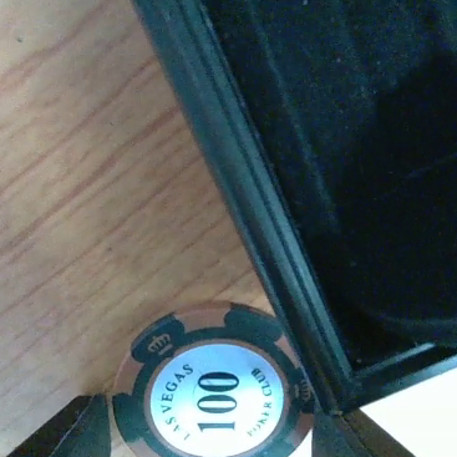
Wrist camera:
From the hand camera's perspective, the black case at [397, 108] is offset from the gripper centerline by 2 inches up.
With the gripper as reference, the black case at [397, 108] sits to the right.
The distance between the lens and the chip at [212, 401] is 4 inches.
